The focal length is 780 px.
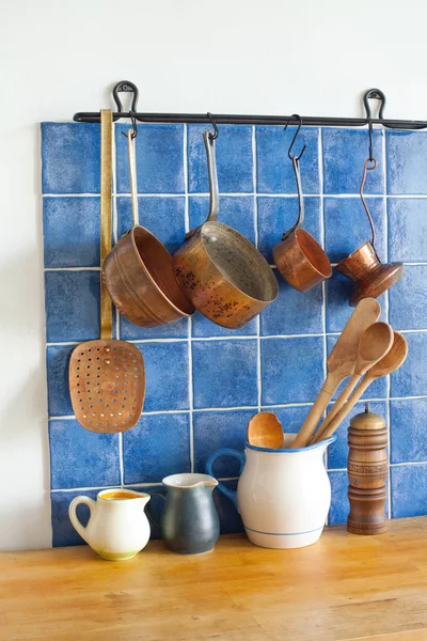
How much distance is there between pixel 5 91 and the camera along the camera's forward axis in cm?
134

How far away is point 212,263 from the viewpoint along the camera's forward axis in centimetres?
129

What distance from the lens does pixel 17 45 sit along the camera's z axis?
1340 millimetres

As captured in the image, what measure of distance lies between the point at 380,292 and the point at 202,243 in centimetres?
36

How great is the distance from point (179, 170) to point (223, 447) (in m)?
0.51

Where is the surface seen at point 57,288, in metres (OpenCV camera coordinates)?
(-0.27, -0.06, 1.36)

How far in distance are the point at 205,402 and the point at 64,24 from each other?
28.2 inches

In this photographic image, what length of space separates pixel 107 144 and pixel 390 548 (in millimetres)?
853

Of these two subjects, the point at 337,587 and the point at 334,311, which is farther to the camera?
the point at 334,311

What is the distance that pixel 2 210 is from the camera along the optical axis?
1341 mm

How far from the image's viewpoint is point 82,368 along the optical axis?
136 centimetres

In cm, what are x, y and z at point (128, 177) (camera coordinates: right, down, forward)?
(-15, -25, 138)

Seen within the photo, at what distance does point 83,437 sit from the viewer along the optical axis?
1374 mm

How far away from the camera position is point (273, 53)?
1439mm

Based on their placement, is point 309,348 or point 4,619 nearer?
point 4,619

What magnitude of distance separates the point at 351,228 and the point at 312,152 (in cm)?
16

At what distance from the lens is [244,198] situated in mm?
1427

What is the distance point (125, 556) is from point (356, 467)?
439 millimetres

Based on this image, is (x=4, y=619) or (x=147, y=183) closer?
(x=4, y=619)

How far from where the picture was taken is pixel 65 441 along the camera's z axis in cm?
137

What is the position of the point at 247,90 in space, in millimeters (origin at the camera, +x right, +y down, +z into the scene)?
(62, -424, 1428)
